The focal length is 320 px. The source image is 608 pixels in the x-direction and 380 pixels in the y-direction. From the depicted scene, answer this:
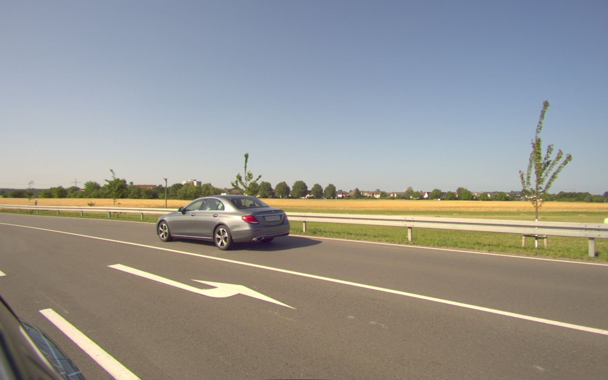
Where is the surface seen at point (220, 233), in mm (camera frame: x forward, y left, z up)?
(8422, 2095, -1145)

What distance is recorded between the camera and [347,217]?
1057 cm

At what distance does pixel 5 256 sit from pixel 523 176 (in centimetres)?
1595

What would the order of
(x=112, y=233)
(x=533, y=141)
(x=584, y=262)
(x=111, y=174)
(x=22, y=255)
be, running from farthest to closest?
(x=111, y=174)
(x=112, y=233)
(x=533, y=141)
(x=22, y=255)
(x=584, y=262)

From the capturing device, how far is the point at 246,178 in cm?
1977

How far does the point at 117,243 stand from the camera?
10211 millimetres

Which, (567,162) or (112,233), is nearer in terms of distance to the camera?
(567,162)

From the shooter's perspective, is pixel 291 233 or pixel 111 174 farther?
pixel 111 174

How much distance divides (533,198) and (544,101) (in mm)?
3273

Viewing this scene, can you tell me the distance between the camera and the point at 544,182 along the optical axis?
35.2 feet

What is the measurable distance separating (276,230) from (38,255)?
642 centimetres

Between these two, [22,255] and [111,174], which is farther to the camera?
[111,174]

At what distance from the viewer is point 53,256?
8203 mm

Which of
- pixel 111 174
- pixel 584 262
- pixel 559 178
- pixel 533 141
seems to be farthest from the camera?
pixel 111 174

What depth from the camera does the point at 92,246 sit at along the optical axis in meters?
9.81

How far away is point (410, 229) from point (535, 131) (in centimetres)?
600

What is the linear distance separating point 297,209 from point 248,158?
491 inches

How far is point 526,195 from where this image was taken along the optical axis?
11.0 meters

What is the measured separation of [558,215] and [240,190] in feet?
220

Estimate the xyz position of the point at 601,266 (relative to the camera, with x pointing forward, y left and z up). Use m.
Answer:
(6.00, -5.75, -1.42)

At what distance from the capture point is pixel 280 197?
8755mm

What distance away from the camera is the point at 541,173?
10.7 meters

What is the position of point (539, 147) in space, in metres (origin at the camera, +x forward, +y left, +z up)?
(10.51, -7.99, 1.35)
